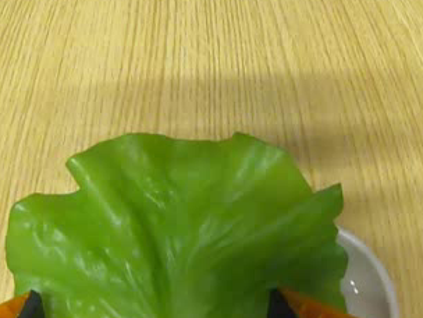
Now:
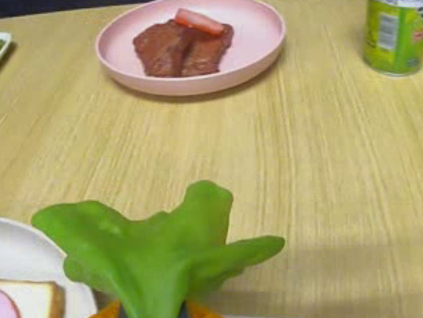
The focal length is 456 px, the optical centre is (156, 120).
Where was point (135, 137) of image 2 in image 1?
out of view
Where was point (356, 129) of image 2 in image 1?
out of view
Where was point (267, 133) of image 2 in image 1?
out of view
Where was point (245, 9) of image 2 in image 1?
out of view
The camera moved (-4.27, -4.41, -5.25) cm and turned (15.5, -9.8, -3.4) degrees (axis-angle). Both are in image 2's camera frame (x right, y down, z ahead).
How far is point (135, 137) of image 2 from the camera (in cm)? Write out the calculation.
Match in image 1: out of view, so can't triangulate
Depth: about 38.9 cm
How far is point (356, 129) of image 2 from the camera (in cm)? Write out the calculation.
Match in image 1: out of view, so can't triangulate
Depth: about 34.1 cm
